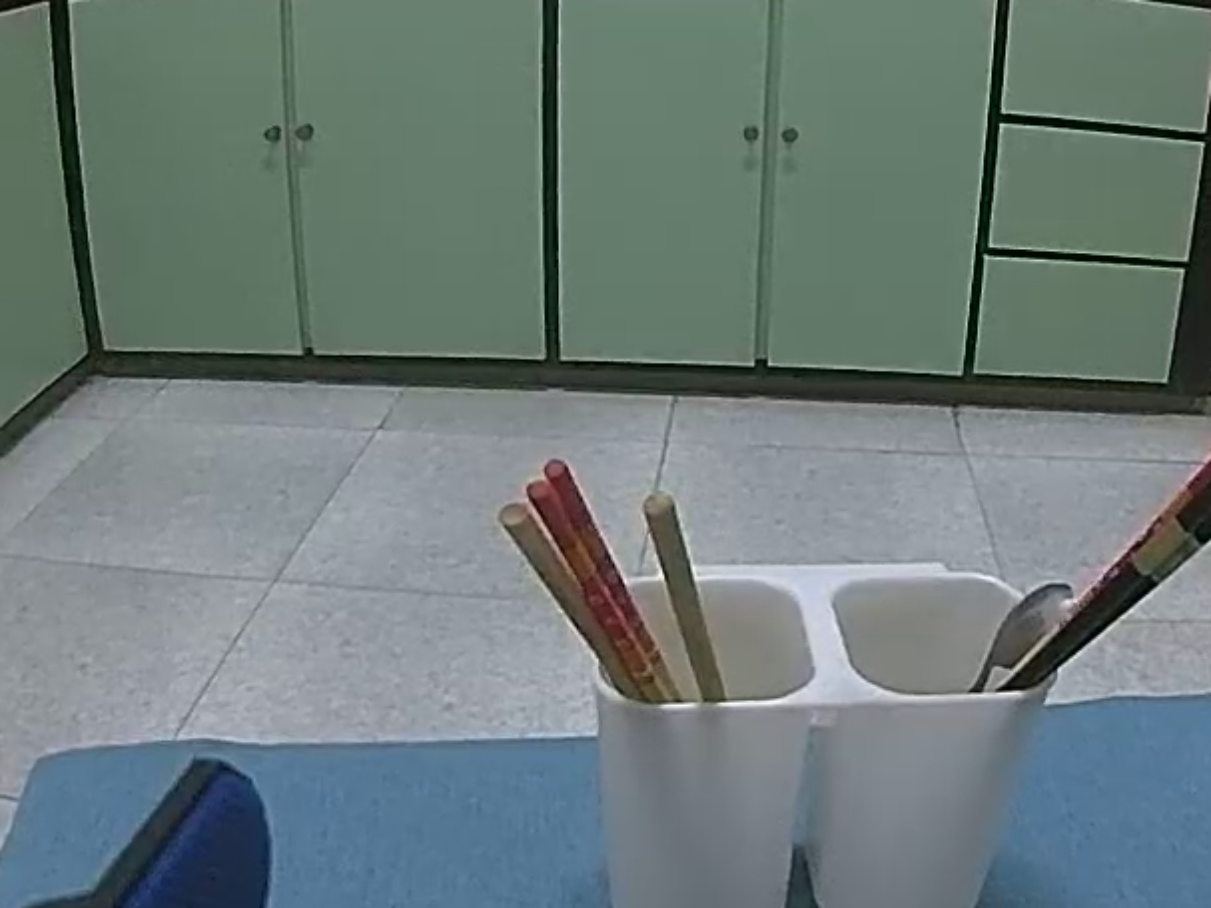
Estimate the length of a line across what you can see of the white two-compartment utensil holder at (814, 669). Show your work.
Actual size ≈ 13.9 cm
Edges: (601, 760), (1026, 740)
Size in pixels = √((1026 − 601)² + (760 − 740)²) = 425 px
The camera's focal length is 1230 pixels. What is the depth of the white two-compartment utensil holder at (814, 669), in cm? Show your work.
Depth = focal length × actual size ÷ size in pixels = 1230 × 13.9 ÷ 425 = 40.2 cm
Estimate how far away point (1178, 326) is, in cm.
210.4
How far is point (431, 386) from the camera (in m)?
2.19
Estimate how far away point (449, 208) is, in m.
2.04
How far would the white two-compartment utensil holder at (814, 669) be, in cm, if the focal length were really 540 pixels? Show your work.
Depth = focal length × actual size ÷ size in pixels = 540 × 13.9 ÷ 425 = 17.7 cm
